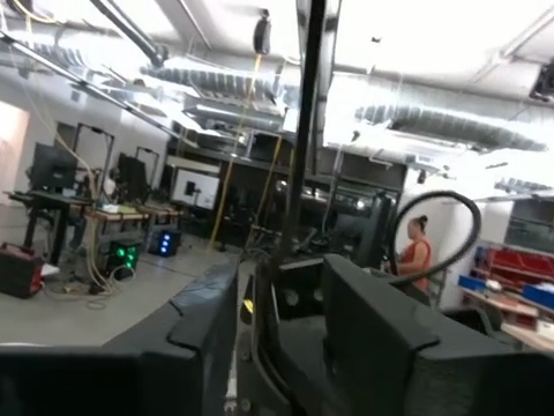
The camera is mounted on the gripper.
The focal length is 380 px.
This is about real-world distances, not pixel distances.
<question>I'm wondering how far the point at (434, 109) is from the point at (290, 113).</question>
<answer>1.89 m</answer>
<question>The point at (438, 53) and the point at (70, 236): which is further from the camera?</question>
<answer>the point at (70, 236)</answer>
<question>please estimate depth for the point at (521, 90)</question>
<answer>3.83 m</answer>
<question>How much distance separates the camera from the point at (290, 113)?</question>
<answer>5.23 m</answer>
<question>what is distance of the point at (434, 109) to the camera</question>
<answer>4.07 m</answer>
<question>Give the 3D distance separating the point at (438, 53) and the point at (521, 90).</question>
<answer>0.95 m</answer>
